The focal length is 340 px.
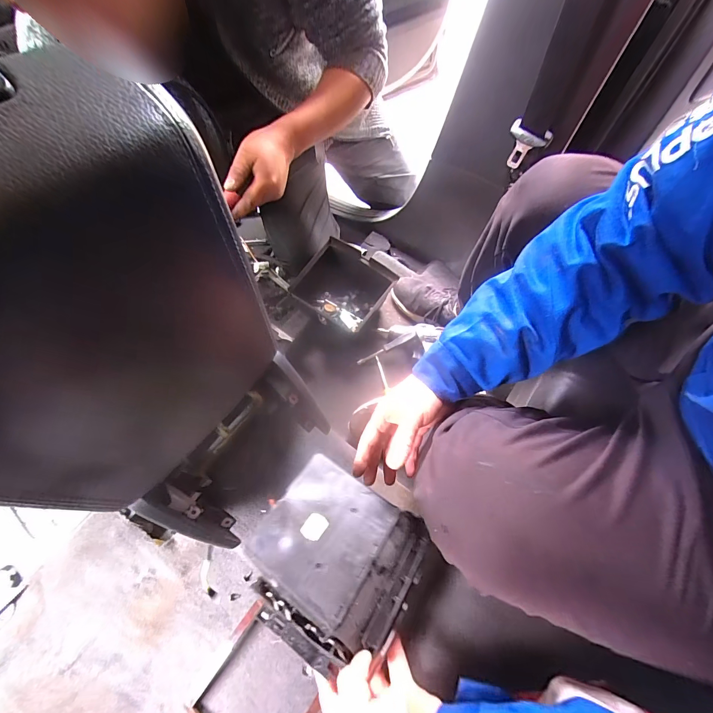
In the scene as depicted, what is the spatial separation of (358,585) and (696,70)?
3.190ft

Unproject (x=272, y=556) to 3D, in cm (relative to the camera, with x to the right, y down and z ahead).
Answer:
(-7.9, 18.8, 32.3)

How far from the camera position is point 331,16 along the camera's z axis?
0.431 metres

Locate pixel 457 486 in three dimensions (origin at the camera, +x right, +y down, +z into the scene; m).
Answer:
(0.082, 0.105, 0.278)

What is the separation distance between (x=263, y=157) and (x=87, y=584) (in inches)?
29.81

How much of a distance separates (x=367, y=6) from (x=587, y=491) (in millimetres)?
598

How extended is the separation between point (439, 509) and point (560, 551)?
8.6cm

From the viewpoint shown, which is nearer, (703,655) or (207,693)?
(703,655)

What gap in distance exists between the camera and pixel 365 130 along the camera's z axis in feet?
2.476

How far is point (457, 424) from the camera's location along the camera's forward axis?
34.7 centimetres

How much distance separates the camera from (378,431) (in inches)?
16.08

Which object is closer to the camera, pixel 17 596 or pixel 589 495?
pixel 589 495

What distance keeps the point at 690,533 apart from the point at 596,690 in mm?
137

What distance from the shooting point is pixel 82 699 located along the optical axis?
552mm

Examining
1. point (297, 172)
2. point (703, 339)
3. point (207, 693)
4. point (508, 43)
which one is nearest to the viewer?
point (703, 339)

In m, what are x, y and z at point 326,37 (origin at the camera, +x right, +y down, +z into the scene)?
(-0.041, -0.436, 0.468)

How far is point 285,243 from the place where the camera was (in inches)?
32.03

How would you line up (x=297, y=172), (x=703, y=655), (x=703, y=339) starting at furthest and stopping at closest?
(x=297, y=172) > (x=703, y=339) > (x=703, y=655)

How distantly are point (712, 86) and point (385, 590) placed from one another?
0.985 metres

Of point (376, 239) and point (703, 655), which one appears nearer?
point (703, 655)

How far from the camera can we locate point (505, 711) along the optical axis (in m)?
0.244

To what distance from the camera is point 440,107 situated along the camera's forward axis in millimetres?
1157

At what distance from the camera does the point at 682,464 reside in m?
0.300
